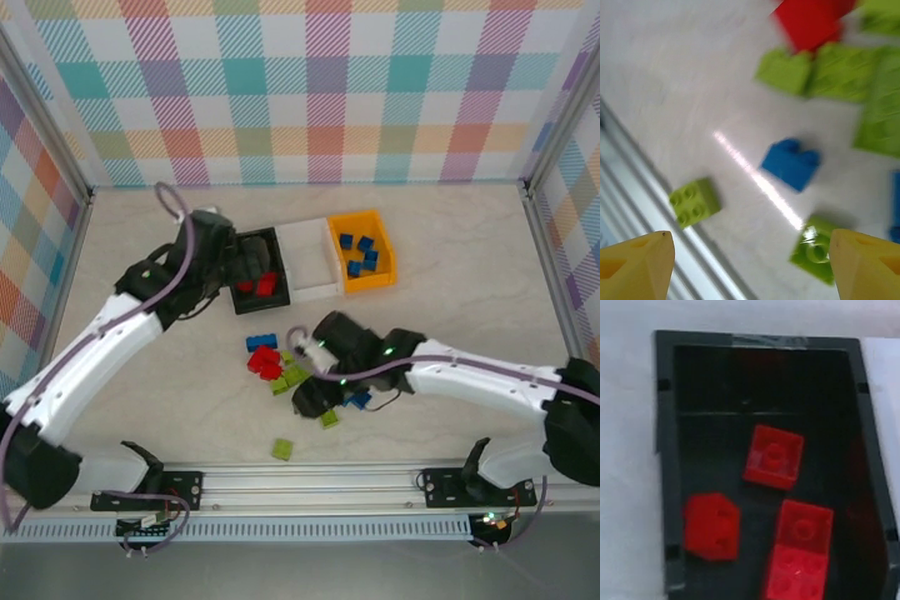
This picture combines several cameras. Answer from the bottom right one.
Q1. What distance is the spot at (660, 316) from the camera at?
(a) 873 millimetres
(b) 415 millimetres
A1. b

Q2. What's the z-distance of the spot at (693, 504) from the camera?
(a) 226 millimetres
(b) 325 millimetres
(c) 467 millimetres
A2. b

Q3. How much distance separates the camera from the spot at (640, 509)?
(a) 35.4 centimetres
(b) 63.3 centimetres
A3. a

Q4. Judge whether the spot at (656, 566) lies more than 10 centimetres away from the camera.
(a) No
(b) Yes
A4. b

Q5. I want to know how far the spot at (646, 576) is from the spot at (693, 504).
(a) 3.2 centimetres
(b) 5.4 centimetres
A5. b

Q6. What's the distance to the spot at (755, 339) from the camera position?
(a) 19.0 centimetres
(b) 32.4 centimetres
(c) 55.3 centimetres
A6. b

